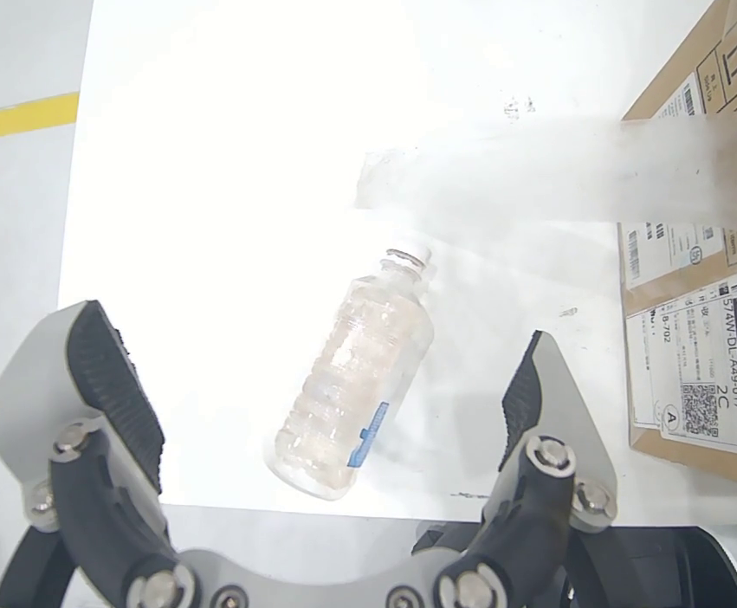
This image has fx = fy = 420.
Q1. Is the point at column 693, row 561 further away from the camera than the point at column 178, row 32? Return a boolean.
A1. True

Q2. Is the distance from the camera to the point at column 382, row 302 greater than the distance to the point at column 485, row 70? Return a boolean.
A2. False

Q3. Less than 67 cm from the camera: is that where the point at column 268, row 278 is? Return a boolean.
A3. True

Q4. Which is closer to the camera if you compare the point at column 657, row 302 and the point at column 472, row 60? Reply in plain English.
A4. The point at column 657, row 302, I think.

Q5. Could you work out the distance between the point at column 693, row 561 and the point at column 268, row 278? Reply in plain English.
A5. Close to 70.7 cm.

